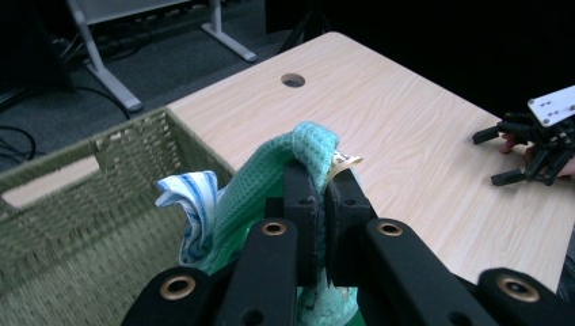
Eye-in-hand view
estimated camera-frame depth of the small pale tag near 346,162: 4 in
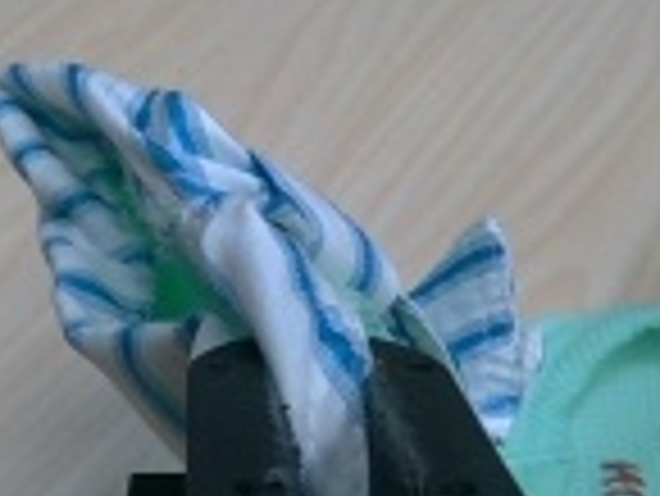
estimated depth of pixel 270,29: 15 in
